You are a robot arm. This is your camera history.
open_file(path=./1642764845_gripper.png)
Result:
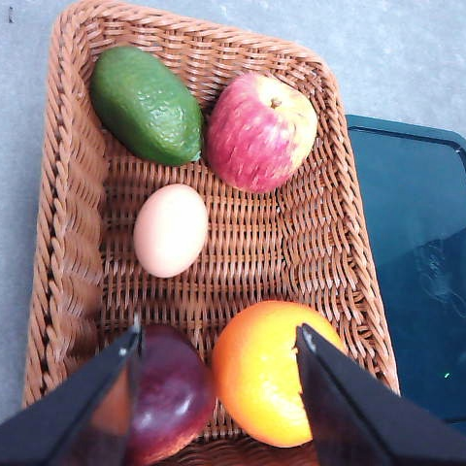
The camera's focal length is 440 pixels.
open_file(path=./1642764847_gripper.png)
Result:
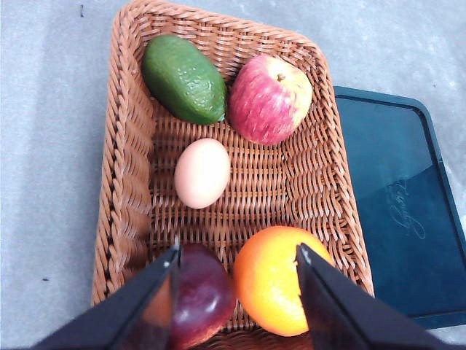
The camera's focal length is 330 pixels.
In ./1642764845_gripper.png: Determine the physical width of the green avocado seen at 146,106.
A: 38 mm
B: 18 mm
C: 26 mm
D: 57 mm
D: 57 mm
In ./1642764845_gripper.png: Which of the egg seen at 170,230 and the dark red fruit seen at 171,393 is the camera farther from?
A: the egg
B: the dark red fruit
A: the egg
